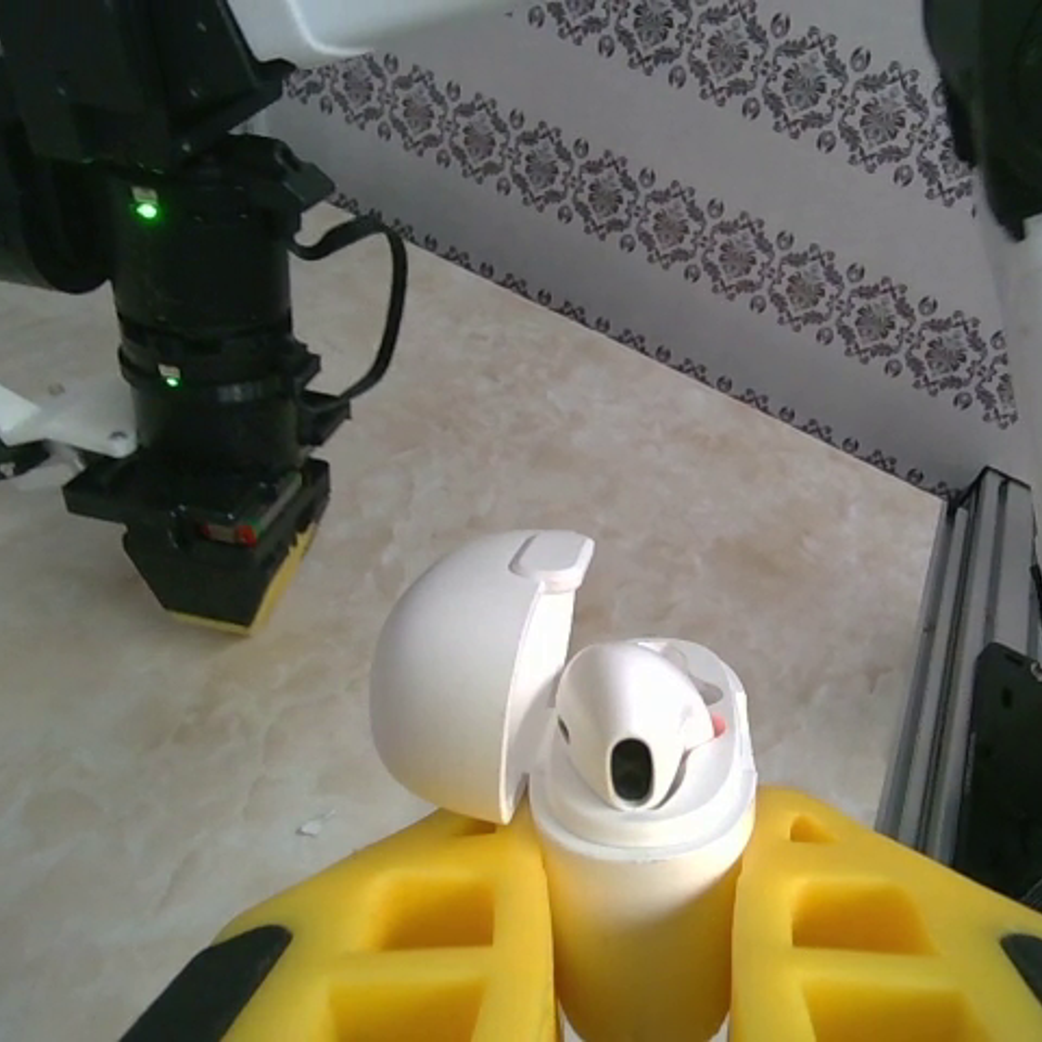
**Someone named the side of the earbud at 630,710 that the lid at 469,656 is on and got it wrong. Which side did they name, right or left?**
Right

**If the lid stays put and the earbud at 630,710 is nudged so they separate, which way is the earbud at 630,710 nudged, right or left, as the camera sees it?**
Right

